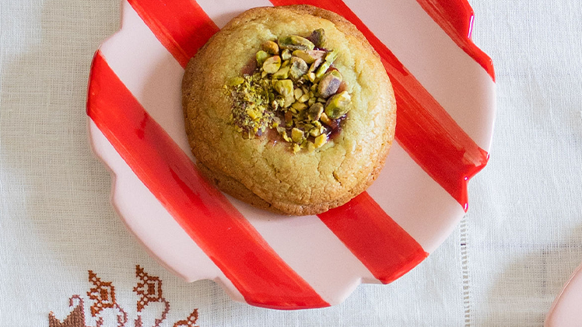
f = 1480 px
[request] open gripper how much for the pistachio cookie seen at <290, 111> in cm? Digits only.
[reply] 9.8
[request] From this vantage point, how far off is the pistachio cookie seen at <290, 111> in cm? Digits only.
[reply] 67.2
